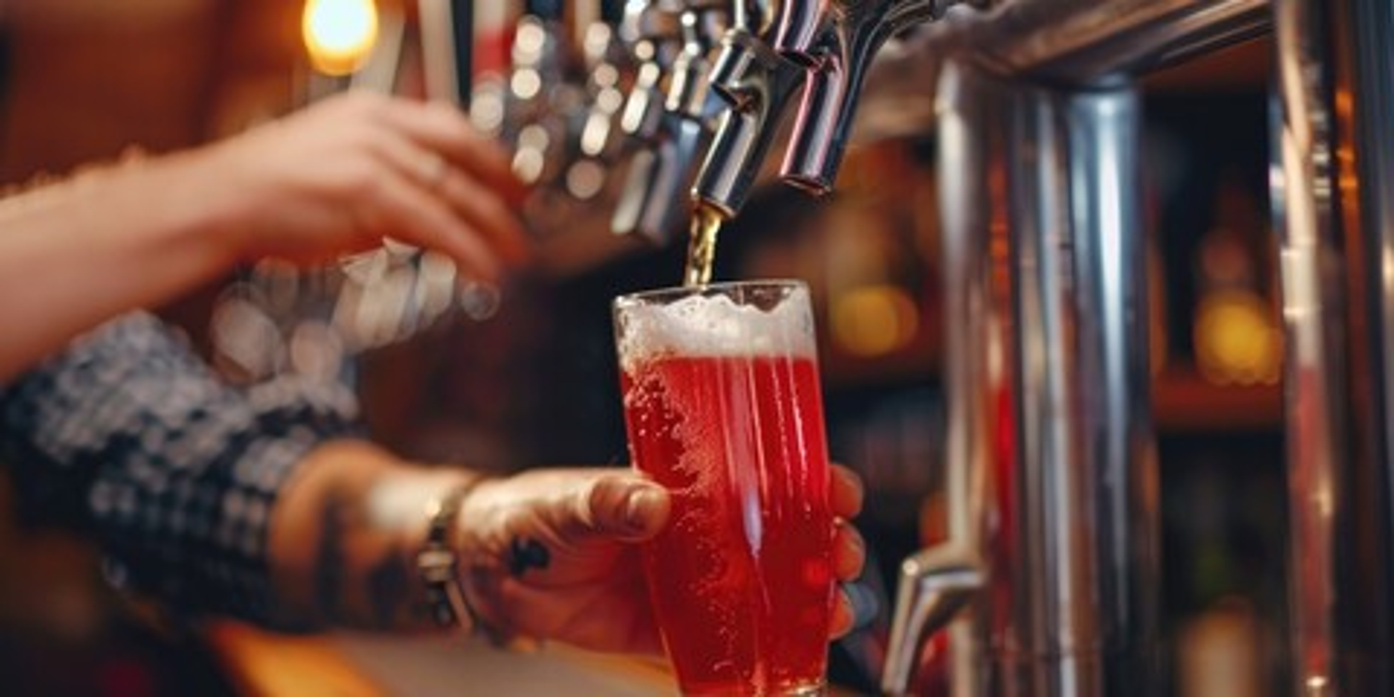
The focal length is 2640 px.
What's the extra depth of the point at (50, 425) beyond the gold bracelet at pixel (445, 564)? Answer: It's 1.7 feet farther away.
Which is closer to where the photo was taken from, the point at (13, 259) or the point at (1360, 227)? Answer: Looks like the point at (1360, 227).
Check whether the distance from the camera to the point at (1331, 94) is below 1.4 feet. True or false? Answer: False.
The gold bracelet at pixel (445, 564) to the point at (1360, 227), how far? Answer: Straight line: 1.7 feet.
Compute the norm of the vector from the point at (50, 425) to the point at (13, 259). Answer: approx 1.1 feet
